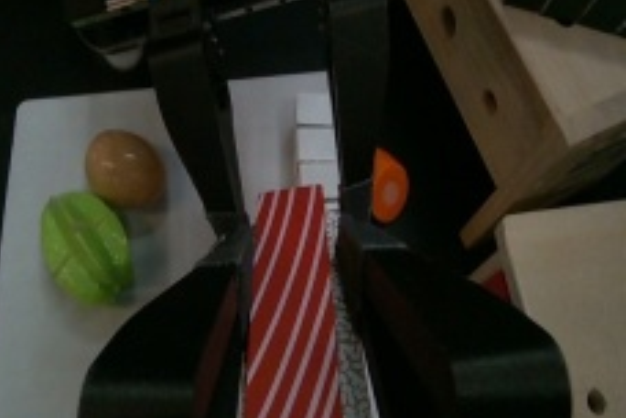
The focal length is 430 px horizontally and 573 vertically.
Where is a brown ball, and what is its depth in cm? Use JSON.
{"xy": [122, 169], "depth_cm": 30.6}
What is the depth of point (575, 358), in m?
0.195
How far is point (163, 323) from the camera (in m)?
0.086
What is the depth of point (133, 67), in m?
0.382
